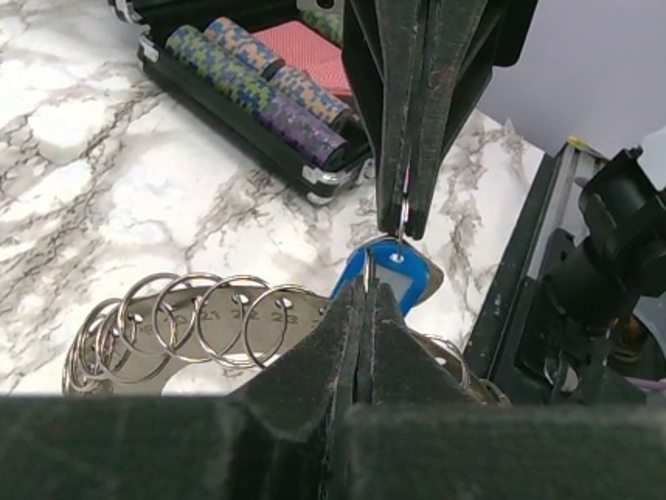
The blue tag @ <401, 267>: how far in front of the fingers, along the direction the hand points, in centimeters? 1.2
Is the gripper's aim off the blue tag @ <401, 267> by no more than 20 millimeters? Yes.
